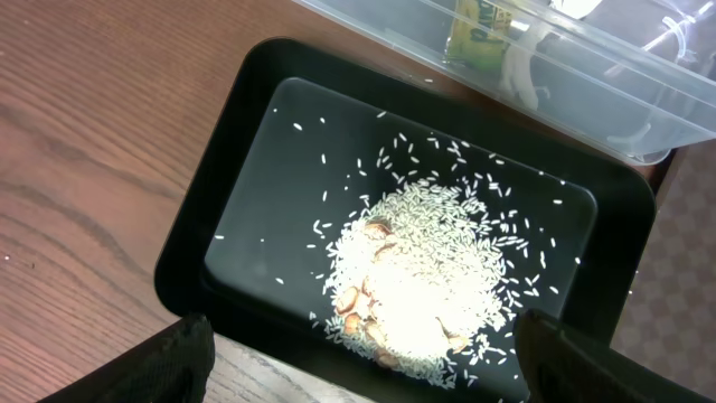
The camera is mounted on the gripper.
the spot at pixel <236, 20> distance to camera - 27.7 centimetres
nearer item, the spot at pixel <558, 345> vs the spot at pixel <406, 228> - the spot at pixel <558, 345>
the spot at pixel <534, 223> depth from viewpoint - 25.6 centimetres
depth to the spot at pixel <582, 156> - 23.3 centimetres
estimated depth of the spot at pixel <671, 294> - 25.0 centimetres
